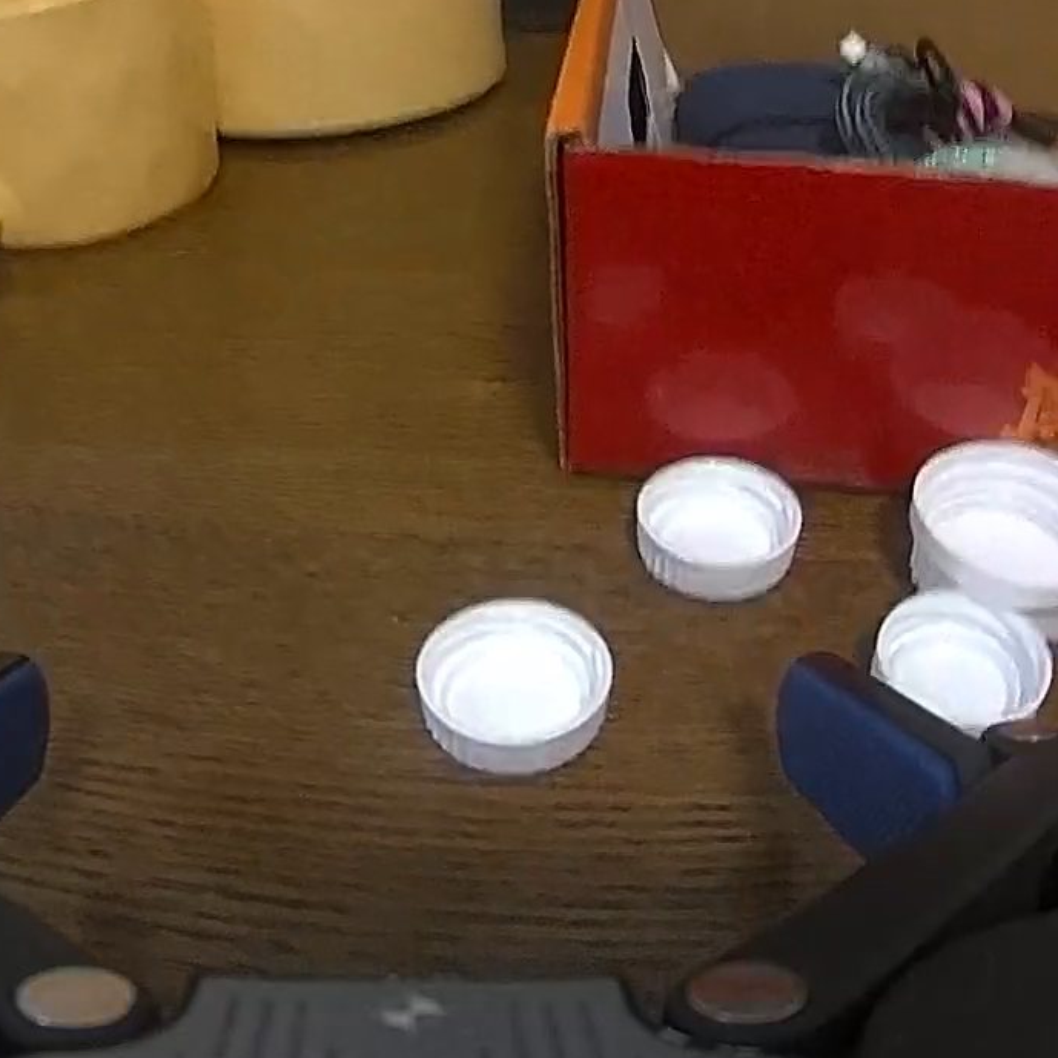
**Compared with the yellow mug, is the white bottle cap near column 512, row 682 the object that calls for a narrower grip from the robot hand?**
Yes.

**If the robot pushed the yellow mug sideways toward the white bottle cap near column 512, row 682, would it push to the right or left, as seen by the camera?**
Right.

**Moving straight from the camera at a steady speed, which of the yellow mug or the white bottle cap near column 512, row 682 would be reached later?**
The yellow mug.

**If this image were projected onto a thin translucent screen, which side of the yellow mug would the white bottle cap near column 512, row 682 seem to be on, right or left, to someone standing behind the screen?**
Left.

**If each were laid down on its own shelf, which would need the shorter shelf, the white bottle cap near column 512, row 682 or the yellow mug?**
The white bottle cap.

